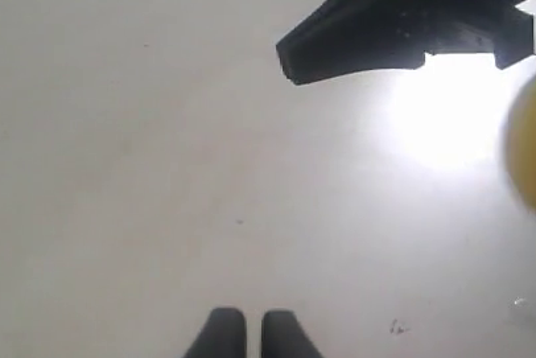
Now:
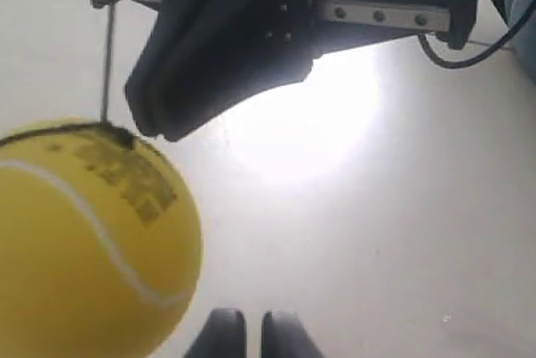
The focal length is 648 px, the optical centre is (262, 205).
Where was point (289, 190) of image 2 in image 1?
[401, 177]
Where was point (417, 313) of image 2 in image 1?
[492, 292]
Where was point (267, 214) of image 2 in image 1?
[376, 191]
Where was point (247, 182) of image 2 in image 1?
[365, 164]
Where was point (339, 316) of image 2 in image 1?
[420, 279]
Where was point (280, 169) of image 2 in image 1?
[397, 159]
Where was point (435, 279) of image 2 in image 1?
[517, 269]
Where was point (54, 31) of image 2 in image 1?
[231, 24]
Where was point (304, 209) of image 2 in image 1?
[410, 193]
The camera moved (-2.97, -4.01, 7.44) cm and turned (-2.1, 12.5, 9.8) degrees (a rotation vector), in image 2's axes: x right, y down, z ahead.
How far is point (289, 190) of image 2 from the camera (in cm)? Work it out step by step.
In image 1: (401, 177)
Lens distortion: small
With the camera's turn undone = (401, 177) rotated by (2.1, -12.5, -9.8) degrees = (250, 143)
Shift in y = 143 − 190 = -47 px
Pixels from centre = 143 − 205 = -62 px
Depth = (focal length × move down − pixels from centre × move ahead) ÷ shift = (648 × (-4.01) − (-62) × 7.44) ÷ (-47) = (-2598.48 − (-461.28)) ÷ (-47) = -2137.2 ÷ (-47) = 45.5 cm
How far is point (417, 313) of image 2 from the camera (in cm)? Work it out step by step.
In image 1: (492, 292)
Lens distortion: small
With the camera's turn undone = (492, 292) rotated by (2.1, -12.5, -9.8) degrees = (351, 238)
Shift in y = 238 − 313 = -75 px
Pixels from centre = 238 − 205 = 33 px
Depth = (focal length × move down − pixels from centre × move ahead) ÷ shift = (648 × (-4.01) − 33 × 7.44) ÷ (-75) = (-2598.48 − 245.52) ÷ (-75) = -2844 ÷ (-75) = 37.9 cm
